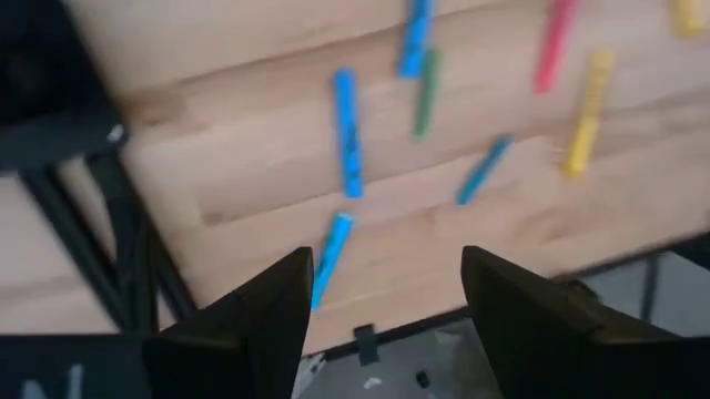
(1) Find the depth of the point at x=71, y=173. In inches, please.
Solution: Maybe 12.2 in.
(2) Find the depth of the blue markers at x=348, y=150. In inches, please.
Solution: Maybe 13.7 in.
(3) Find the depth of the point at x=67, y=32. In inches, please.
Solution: Maybe 10.4 in.
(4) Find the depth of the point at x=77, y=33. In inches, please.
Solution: Maybe 10.5 in.
